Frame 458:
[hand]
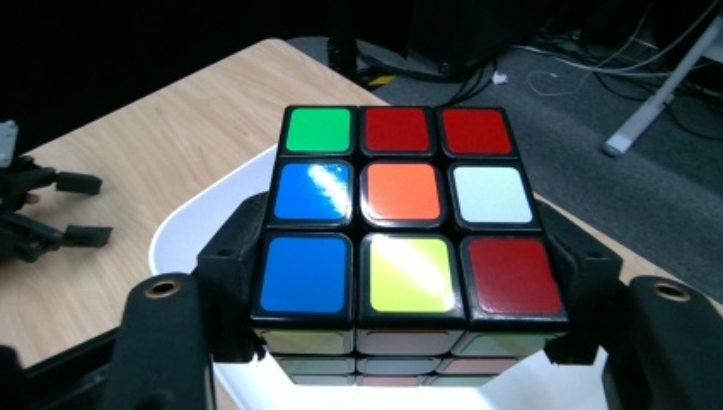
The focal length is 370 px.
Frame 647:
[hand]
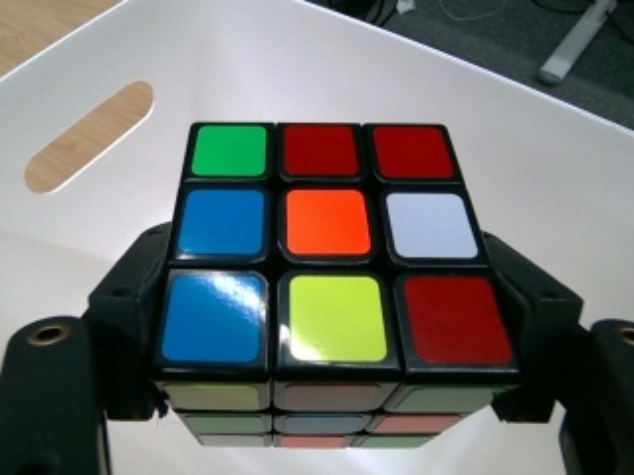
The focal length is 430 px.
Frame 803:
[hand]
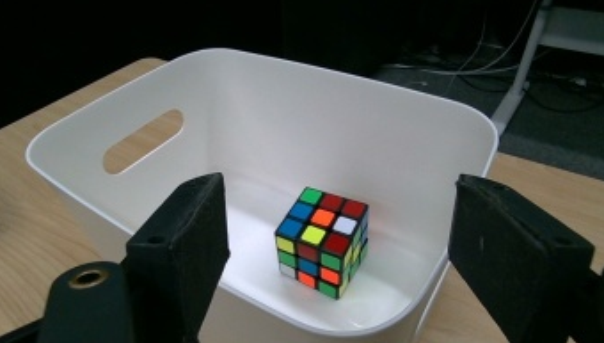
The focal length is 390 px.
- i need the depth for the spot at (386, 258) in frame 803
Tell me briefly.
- Maybe 33.5 centimetres.
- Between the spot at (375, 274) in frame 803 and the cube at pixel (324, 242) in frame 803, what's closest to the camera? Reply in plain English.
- The cube at pixel (324, 242) in frame 803, by the look of it.
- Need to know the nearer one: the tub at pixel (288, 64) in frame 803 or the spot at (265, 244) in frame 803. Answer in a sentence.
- The tub at pixel (288, 64) in frame 803 is the nearer one.
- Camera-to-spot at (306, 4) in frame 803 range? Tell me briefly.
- Maybe 145.8 centimetres.
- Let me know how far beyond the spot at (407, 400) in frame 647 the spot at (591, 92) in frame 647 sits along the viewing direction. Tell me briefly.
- Roughly 127.8 centimetres.
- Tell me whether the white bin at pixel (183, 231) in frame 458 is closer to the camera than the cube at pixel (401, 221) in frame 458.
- No.
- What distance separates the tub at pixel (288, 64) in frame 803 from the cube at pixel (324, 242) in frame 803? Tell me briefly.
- ~14.2 centimetres
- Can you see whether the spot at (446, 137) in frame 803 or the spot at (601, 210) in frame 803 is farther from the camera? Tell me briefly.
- The spot at (601, 210) in frame 803, I'd say.
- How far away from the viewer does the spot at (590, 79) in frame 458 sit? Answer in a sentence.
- The camera is 162.8 centimetres from the spot at (590, 79) in frame 458.
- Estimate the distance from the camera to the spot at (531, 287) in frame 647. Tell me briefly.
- Roughly 7.8 centimetres.
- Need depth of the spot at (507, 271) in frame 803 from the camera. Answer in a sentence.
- That's 7.8 centimetres.
